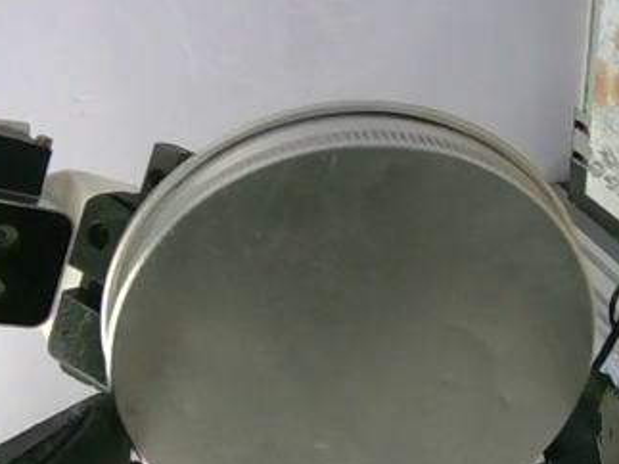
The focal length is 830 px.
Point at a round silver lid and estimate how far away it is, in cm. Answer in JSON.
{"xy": [345, 313], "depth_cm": 13.1}
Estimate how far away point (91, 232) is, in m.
0.24
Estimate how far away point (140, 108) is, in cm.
68.6
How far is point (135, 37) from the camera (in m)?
0.66
